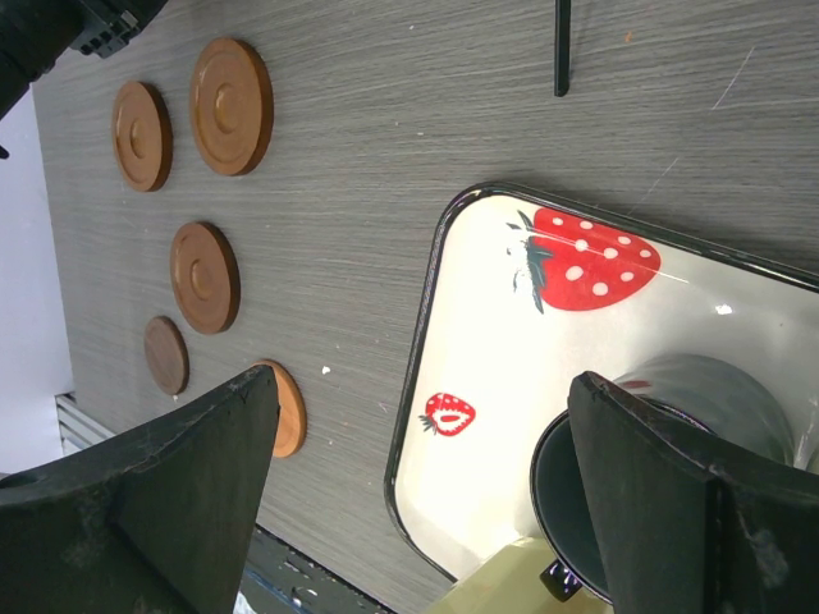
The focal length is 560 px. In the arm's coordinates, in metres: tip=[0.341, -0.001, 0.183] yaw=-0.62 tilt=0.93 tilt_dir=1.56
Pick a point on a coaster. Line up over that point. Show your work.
Coaster: pixel (230, 105)
Going straight down, the gripper lands at: (628, 308)
Offset right in the image ≈ -0.334 m
Offset up in the image ≈ 0.141 m
Image right, in the arm's axes = (cos(yaw), sin(yaw)) = (cos(-0.62), sin(-0.62)) = (0.814, -0.581)
Image up, in the arm's axes = (-sin(yaw), cos(yaw)) = (0.581, 0.814)
Move = offset right × image right + offset up × image up = -0.334 × (0.814, -0.581) + 0.141 × (0.581, 0.814) = (-0.190, 0.309) m
Target = tip + move = (0.341, -0.001) + (-0.190, 0.309) = (0.151, 0.308) m
Distance to move = √((-0.190)² + 0.309²) = 0.363 m
Lined up before moving (within 0.02 m)? 0.363 ≥ 0.02, so no
